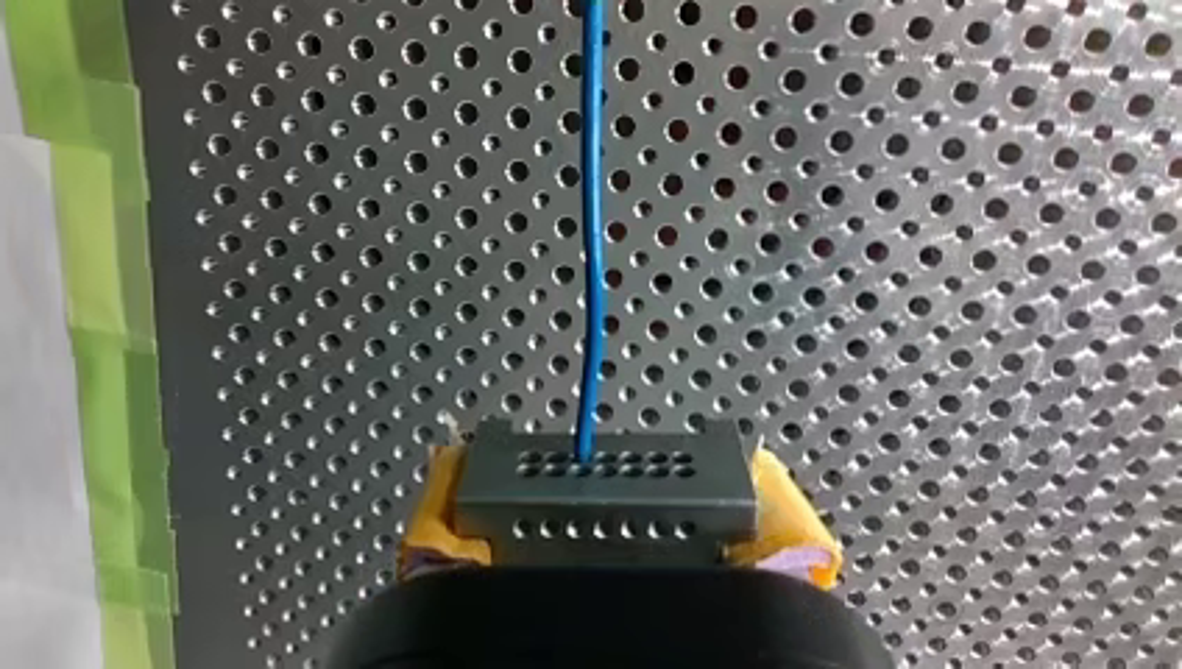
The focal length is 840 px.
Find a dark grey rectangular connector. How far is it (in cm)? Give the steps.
Pixel: (642, 508)
Opposite edges: (458, 493), (754, 493)
Size in pixels = 754 - 458 = 296 px
Actual size ≈ 4.0 cm
Depth = focal length · actual size / size in pixels = 840 · 4.0 / 296 = 11.4 cm
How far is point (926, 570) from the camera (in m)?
0.37
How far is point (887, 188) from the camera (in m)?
0.31
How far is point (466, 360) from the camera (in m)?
0.36
